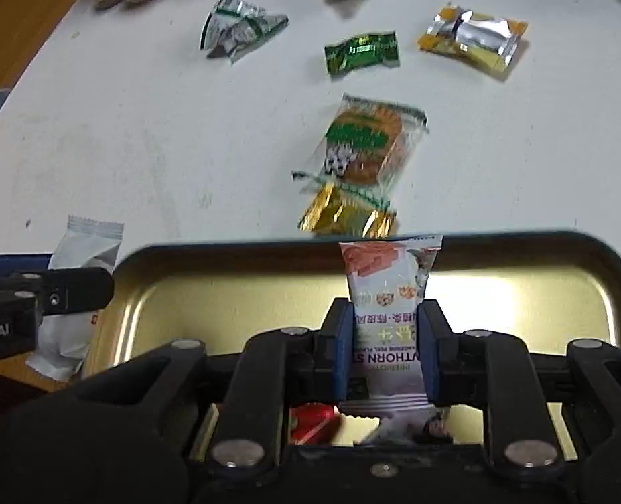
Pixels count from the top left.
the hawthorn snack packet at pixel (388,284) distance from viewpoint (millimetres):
143
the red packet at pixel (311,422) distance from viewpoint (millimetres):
248
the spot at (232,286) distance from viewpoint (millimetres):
317
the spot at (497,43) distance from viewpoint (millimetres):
331
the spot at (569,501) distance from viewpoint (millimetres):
47
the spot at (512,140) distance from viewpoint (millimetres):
310
